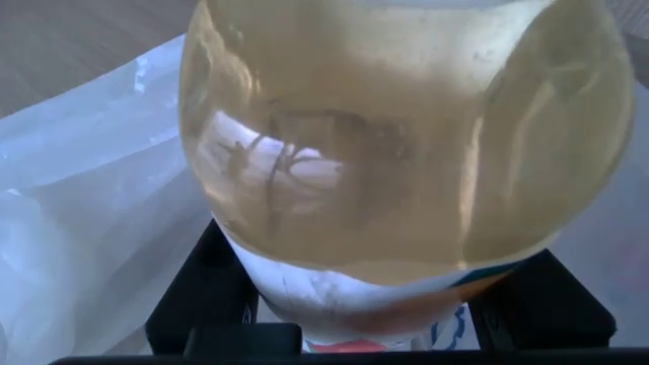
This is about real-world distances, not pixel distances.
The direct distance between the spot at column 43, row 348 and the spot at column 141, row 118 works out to 11.0 cm.
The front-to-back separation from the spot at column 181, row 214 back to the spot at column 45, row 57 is 12.4 cm.
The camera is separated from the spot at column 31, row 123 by 14.2 cm.
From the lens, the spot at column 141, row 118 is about 16.0 cm away.
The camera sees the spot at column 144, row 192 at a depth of 17.3 cm.
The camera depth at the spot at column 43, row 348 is 14.2 cm.
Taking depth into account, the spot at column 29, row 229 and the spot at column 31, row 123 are 4.7 cm apart.
